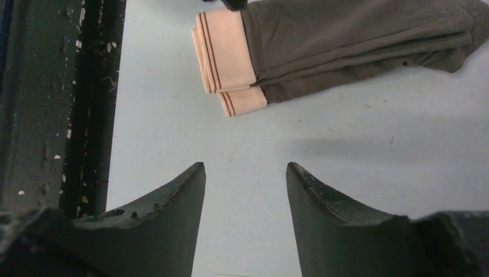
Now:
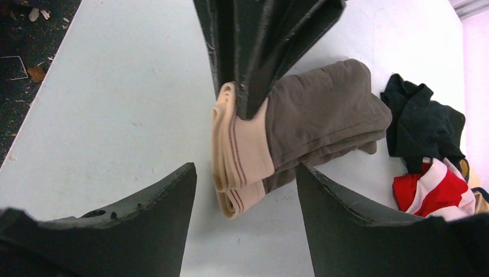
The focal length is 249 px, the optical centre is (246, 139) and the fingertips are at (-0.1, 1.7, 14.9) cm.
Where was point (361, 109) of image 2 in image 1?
[410, 12]
